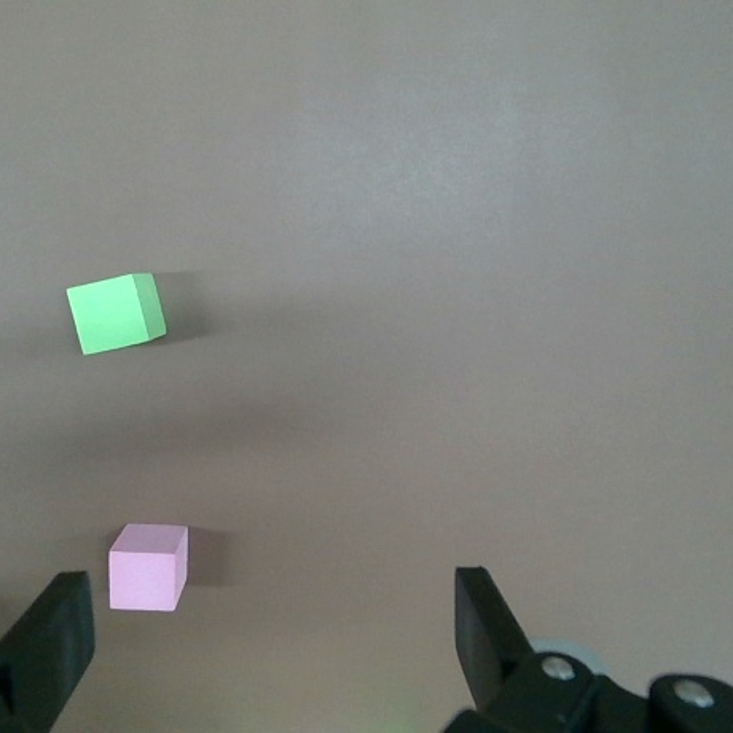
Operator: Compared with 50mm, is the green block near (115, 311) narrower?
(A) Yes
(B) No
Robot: (B)
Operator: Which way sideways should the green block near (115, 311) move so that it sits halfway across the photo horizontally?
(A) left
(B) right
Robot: (B)
